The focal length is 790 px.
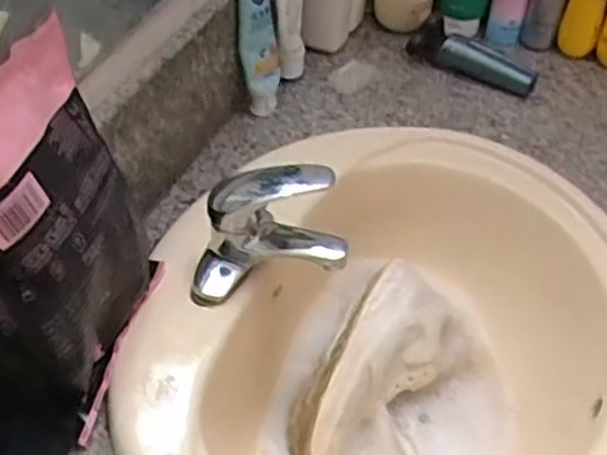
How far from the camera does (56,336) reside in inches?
22.14

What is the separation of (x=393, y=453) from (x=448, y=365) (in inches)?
4.91

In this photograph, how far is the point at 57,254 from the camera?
0.551m

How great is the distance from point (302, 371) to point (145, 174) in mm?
249

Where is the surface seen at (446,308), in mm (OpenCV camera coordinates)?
(148, 84, 824)

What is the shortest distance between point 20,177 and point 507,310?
508mm

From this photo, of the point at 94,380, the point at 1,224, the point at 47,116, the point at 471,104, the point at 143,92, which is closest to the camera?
the point at 1,224

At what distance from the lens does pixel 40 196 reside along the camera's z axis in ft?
1.772

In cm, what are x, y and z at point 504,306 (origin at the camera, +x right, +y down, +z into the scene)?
(20.7, 8.2, 81.9)

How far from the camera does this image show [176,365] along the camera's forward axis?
2.124 feet

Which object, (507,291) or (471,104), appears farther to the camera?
(471,104)

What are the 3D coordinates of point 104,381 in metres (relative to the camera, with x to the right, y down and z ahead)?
(-0.163, 0.127, 0.640)

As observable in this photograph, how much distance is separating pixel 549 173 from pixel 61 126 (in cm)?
51.1

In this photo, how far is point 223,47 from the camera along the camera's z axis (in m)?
0.843

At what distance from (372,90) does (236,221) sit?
35.4cm

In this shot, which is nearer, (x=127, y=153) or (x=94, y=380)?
(x=94, y=380)

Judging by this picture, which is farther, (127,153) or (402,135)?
(402,135)

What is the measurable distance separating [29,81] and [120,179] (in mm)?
117

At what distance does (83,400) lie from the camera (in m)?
0.598

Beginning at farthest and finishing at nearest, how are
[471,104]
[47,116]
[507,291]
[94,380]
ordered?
1. [471,104]
2. [507,291]
3. [94,380]
4. [47,116]

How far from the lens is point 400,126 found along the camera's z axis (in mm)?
905

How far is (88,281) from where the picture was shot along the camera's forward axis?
23.10 inches

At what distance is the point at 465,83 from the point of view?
98.2 centimetres
